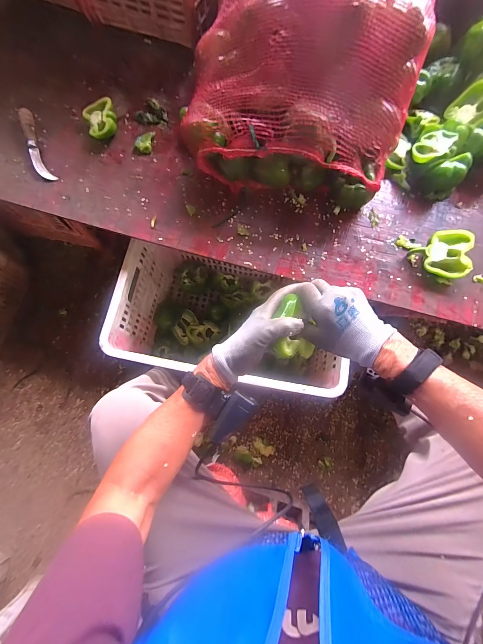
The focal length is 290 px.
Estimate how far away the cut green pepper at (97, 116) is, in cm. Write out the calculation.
Opposite edges: (95, 101), (107, 140)
Physical size across the view ≈ 8.9 cm
Size in the image = √((107 − 95)² + (140 − 101)²) = 41 px
Distance from the camera = focal length × physical size / size in the image = 290 × 8.9 / 41 = 63.0 cm
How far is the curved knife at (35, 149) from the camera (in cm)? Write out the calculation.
Opposite edges: (19, 108), (49, 181)
Physical size across the view ≈ 17.2 cm
Size in the image = √((49 − 19)² + (181 − 108)²) = 79 px
Distance from the camera = focal length × physical size / size in the image = 290 × 17.2 / 79 = 63.1 cm
